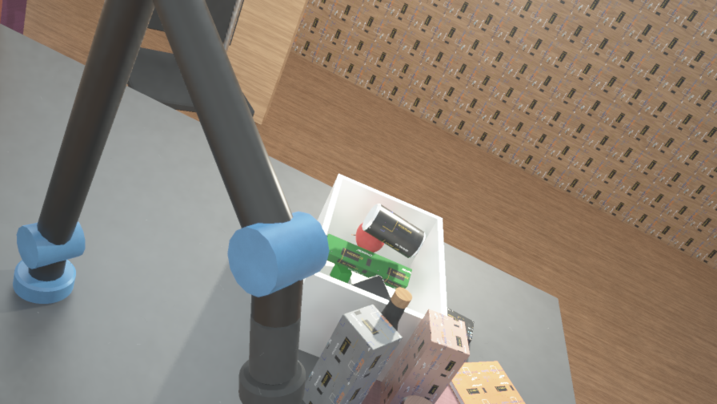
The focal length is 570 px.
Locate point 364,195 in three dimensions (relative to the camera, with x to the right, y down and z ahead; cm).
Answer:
(1.4, -1.4, 129.7)

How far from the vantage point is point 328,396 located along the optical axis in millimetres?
908

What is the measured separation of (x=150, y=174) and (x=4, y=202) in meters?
0.314

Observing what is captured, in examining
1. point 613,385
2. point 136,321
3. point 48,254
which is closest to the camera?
point 48,254

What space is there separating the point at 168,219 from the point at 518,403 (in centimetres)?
81.2

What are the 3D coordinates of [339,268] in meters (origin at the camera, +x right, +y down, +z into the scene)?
(-0.040, 0.142, 1.226)

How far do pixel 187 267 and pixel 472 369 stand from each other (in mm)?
610

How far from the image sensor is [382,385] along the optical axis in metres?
1.041

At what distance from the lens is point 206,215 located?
125.9cm

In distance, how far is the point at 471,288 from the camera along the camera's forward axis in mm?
1450

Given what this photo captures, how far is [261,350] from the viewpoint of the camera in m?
0.573

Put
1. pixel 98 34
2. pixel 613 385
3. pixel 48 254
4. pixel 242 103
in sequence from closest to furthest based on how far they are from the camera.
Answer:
pixel 242 103, pixel 98 34, pixel 48 254, pixel 613 385

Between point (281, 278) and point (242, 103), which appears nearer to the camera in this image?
point (281, 278)

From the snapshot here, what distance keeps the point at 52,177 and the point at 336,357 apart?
0.489 metres

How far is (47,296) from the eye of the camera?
895 millimetres

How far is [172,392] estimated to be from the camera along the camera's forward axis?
2.854ft

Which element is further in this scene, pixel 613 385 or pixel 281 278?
pixel 613 385

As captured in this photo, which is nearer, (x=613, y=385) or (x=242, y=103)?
(x=242, y=103)

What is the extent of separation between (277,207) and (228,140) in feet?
0.263

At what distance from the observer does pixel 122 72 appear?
693 mm

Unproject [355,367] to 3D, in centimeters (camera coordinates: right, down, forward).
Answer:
(-0.4, 24.9, 85.9)

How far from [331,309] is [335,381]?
137 mm

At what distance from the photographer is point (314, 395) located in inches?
36.68
